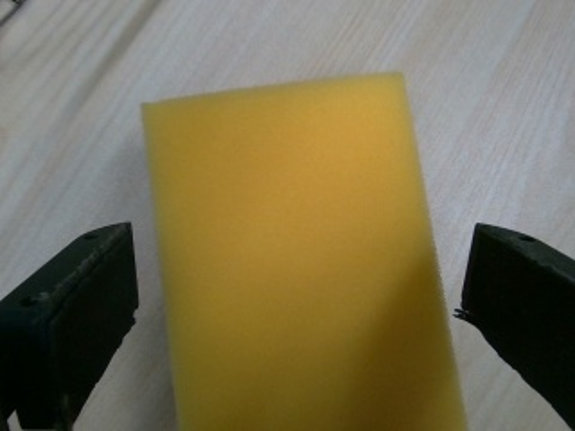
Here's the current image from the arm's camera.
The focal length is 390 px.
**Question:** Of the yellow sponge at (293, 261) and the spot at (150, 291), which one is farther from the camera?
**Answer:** The spot at (150, 291).

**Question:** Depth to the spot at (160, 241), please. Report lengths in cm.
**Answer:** Approx. 9.5 centimeters.

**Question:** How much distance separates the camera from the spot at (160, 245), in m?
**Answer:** Approx. 0.094 meters.

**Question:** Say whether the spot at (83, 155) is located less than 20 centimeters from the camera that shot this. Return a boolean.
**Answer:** True

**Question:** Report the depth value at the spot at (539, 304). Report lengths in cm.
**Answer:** Approx. 7.5 centimeters.

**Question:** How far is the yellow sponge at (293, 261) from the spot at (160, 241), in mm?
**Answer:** Approx. 33 millimeters.

